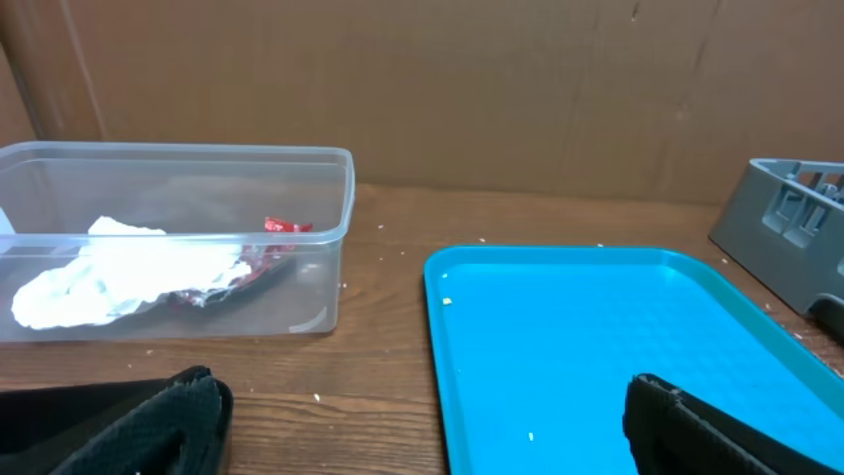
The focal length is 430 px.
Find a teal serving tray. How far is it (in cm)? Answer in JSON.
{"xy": [594, 345], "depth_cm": 35.1}
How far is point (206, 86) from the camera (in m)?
0.54
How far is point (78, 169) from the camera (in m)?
0.39
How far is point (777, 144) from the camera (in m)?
0.59
